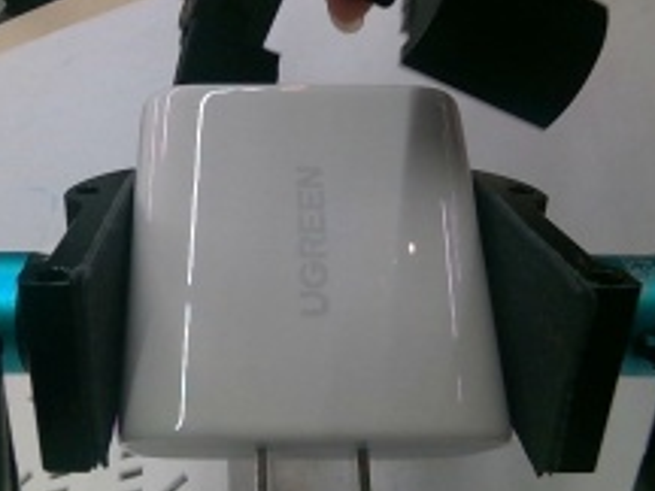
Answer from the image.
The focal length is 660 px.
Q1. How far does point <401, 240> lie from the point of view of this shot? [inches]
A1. around 3.6 in

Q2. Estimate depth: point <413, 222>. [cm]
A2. around 9.4 cm

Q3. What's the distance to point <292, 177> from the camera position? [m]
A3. around 0.095 m

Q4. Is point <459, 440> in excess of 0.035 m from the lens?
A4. yep

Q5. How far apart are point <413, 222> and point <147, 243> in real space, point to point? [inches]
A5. around 1.5 in

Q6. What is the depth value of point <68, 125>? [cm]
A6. around 39.4 cm

